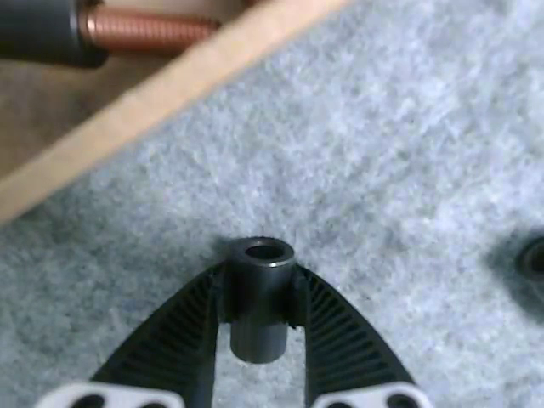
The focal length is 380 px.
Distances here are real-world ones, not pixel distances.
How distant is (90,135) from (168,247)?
0.231 feet

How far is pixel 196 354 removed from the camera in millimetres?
86

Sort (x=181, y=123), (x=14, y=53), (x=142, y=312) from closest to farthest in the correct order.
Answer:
1. (x=14, y=53)
2. (x=181, y=123)
3. (x=142, y=312)

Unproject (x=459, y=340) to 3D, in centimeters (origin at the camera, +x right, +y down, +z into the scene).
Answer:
(5.9, 4.6, 12.9)

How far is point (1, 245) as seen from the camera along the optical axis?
121 millimetres

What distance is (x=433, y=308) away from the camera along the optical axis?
0.12 metres

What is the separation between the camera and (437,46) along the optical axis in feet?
0.31

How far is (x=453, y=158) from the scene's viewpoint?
10.5 centimetres

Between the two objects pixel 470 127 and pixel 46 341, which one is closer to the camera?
pixel 470 127

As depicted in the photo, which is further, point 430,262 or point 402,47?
point 430,262

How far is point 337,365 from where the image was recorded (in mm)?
85

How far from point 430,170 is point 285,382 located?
0.09 m

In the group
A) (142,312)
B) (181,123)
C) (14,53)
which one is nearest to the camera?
(14,53)

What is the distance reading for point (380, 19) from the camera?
9.4 centimetres

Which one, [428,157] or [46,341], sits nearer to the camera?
[428,157]

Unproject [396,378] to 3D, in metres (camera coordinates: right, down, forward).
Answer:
(0.024, 0.037, 0.082)

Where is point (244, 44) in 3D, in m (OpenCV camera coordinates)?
(-0.005, -0.020, 0.049)

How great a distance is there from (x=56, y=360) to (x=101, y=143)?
119mm

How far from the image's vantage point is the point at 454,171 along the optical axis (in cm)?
10.7

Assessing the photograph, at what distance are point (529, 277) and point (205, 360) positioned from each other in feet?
0.30

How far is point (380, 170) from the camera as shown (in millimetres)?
108

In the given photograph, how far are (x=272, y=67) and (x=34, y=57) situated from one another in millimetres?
54

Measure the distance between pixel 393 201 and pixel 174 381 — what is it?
0.07m
